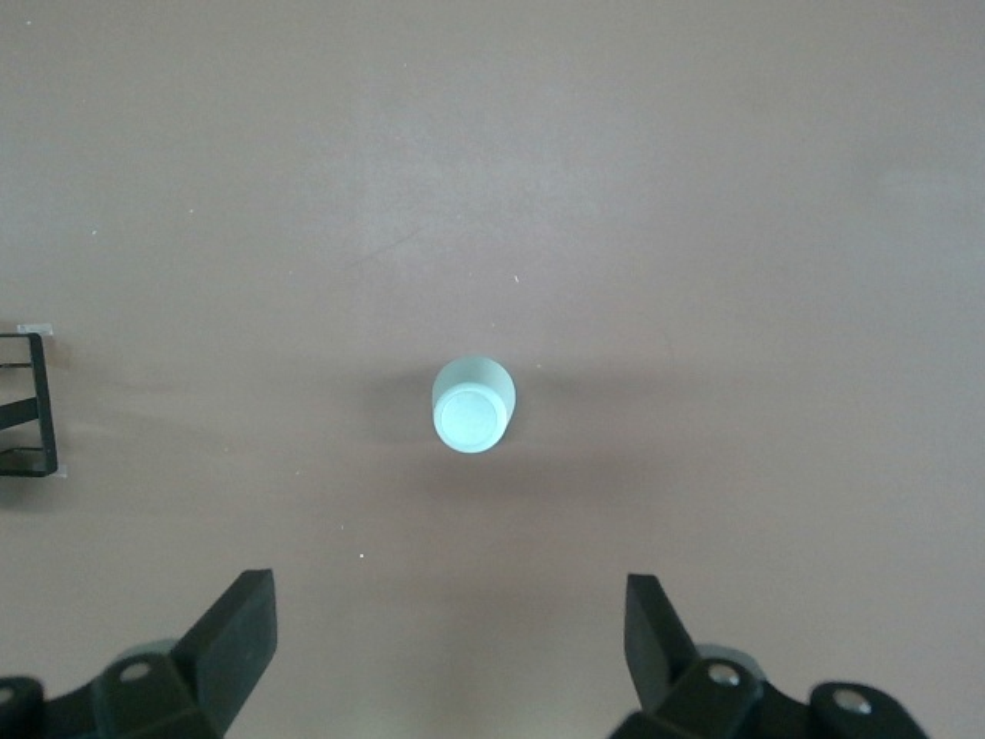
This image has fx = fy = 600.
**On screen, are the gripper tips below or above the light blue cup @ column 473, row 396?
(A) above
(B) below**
B

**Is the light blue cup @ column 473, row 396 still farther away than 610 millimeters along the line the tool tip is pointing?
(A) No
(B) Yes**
A

